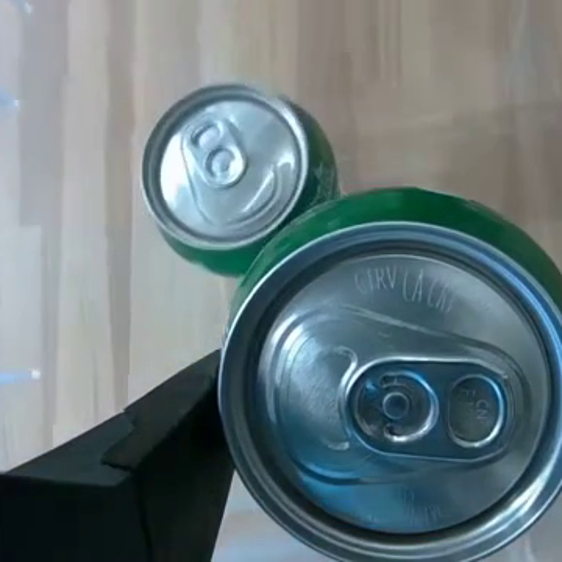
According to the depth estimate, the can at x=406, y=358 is 9 cm from the camera.
